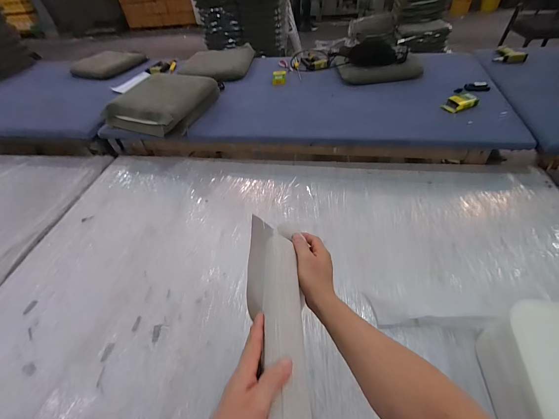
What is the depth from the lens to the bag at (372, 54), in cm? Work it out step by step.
Edges: (347, 55), (395, 51)
True size across the view ≈ 26.6 cm
Size in pixels = √((395 - 347)² + (55 - 51)²) = 48 px
Focal length ≈ 290 px
Distance from the camera = focal length · true size / size in pixels = 290 · 26.6 / 48 = 160.7 cm
